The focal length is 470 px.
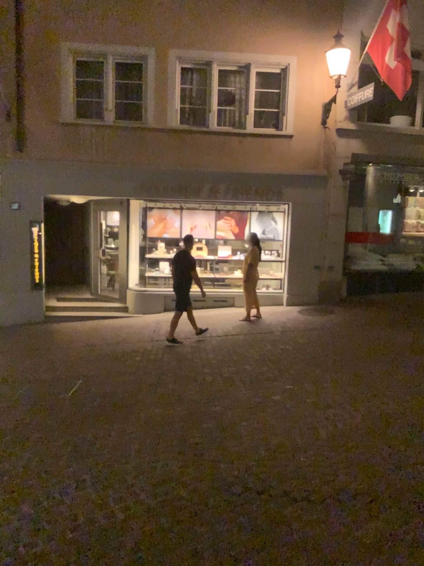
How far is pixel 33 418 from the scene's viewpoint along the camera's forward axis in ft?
14.8

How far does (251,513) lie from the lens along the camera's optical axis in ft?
9.13

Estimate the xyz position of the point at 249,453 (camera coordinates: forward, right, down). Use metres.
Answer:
(3.56, 0.29, 1.33)

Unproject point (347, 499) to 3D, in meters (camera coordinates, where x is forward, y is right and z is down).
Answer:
(2.87, 0.82, 1.35)

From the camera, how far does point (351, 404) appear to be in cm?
443

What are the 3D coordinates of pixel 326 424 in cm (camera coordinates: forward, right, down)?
(401, 98, 125)

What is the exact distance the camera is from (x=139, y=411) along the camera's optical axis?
15.0ft

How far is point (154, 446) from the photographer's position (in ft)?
12.3

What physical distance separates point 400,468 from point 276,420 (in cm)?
119

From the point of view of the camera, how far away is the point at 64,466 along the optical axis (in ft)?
11.4

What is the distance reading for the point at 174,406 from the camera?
4641mm

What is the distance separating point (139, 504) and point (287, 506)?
0.91 meters

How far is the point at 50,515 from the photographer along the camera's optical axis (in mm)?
2850

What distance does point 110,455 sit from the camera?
3625mm
